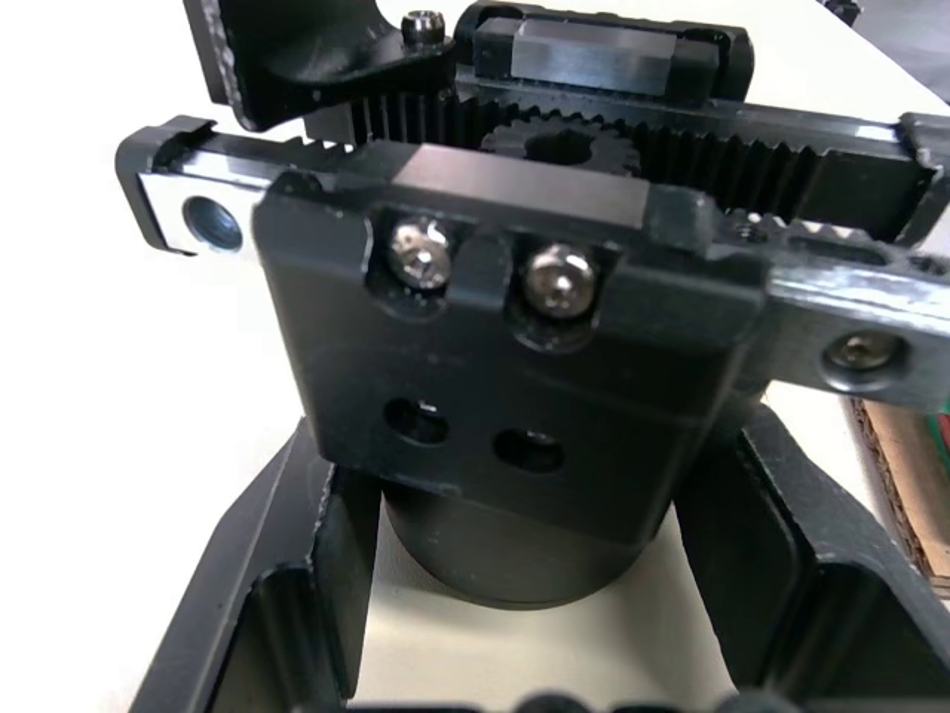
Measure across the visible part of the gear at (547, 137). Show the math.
Physical size ≈ 1.4 cm
Endpoints: (494, 129), (638, 153)
Size in the image = √((638 − 494)² + (153 − 129)²) = 146 px
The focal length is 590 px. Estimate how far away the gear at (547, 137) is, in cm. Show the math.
Depth = focal length × physical size ÷ size in the image = 590 × 1.4 ÷ 146 = 5.7 cm
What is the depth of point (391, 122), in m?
0.07
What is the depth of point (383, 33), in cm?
6.7
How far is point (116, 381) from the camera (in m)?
0.11
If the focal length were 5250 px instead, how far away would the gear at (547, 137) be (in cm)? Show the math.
Depth = focal length × physical size ÷ size in the image = 5250 × 1.4 ÷ 146 = 50.3 cm
